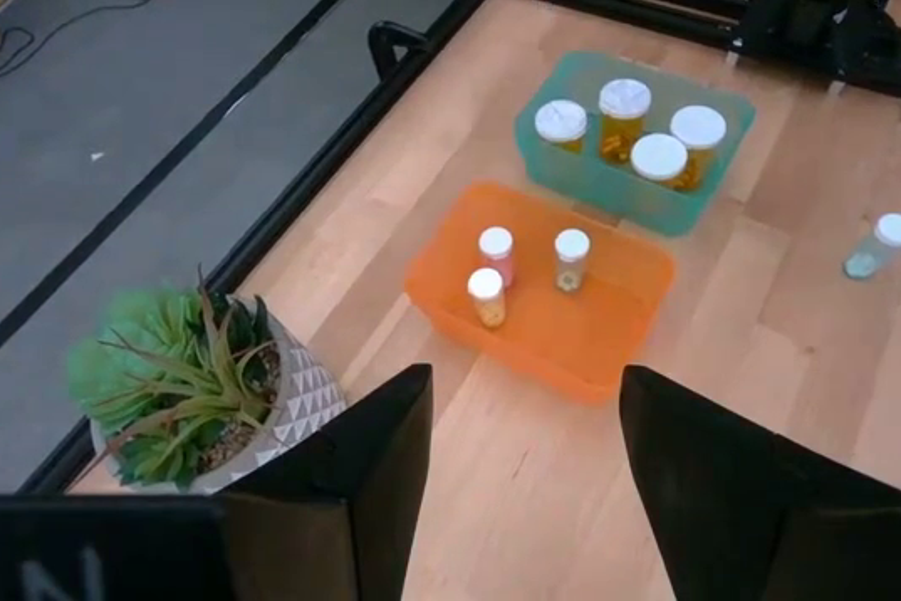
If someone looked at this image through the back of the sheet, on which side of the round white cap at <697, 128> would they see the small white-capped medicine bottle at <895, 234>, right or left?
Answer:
left
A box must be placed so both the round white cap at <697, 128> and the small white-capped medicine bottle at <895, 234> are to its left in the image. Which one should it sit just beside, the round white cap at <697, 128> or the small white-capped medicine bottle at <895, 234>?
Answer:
the small white-capped medicine bottle
